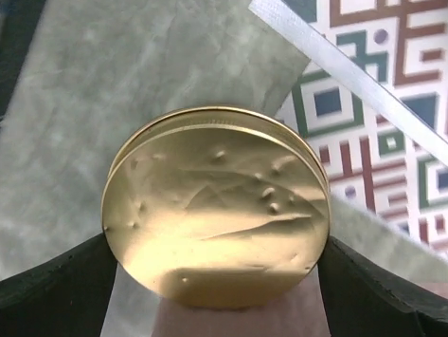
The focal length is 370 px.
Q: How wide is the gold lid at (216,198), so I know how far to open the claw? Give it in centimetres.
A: 7.7cm.
